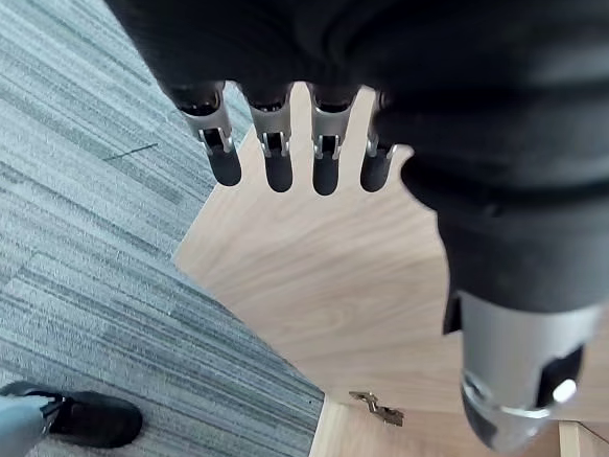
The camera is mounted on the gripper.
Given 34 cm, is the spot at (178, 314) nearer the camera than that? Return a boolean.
False

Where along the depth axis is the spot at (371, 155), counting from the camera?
Roughly 15 cm from the viewpoint.

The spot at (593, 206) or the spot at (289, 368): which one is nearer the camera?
The spot at (593, 206) is nearer the lens.

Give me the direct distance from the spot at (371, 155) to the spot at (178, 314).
Approximately 55 cm.

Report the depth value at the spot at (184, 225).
About 66 cm.

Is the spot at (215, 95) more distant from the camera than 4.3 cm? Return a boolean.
True

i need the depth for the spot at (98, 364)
About 50 cm.

